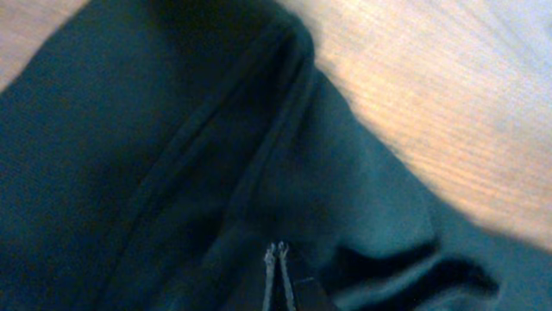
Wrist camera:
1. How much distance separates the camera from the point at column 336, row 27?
About 16.2 cm
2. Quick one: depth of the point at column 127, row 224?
About 11.7 cm
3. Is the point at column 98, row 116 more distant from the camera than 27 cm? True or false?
False
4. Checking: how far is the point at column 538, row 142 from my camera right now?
About 24.1 cm
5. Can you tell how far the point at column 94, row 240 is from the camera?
About 11.2 cm
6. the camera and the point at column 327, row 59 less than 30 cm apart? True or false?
True
